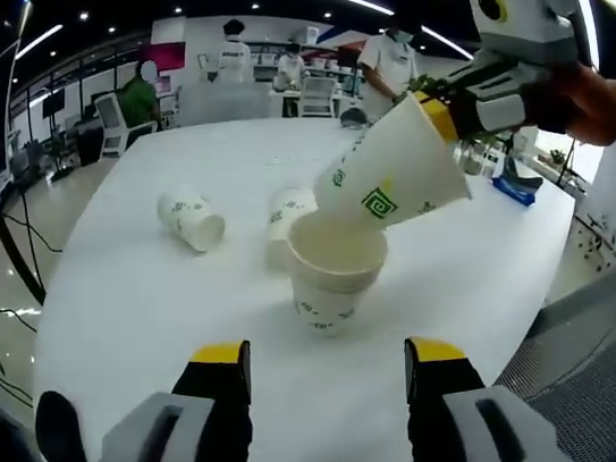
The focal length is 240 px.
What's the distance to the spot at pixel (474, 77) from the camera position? 4.5 in.
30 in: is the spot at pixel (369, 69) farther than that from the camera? Yes.
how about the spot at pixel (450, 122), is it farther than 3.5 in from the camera Yes.
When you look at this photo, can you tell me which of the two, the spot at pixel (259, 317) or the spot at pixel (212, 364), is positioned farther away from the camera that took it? The spot at pixel (259, 317).
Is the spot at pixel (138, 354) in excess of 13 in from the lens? No.
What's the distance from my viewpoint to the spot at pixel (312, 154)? 24.4 in.
